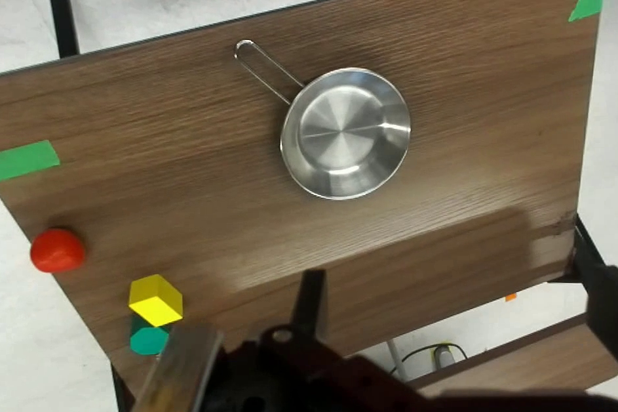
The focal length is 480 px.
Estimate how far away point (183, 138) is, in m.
0.45
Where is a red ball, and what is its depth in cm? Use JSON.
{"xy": [57, 250], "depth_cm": 43.2}
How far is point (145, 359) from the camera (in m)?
0.55
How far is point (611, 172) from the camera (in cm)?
153.5
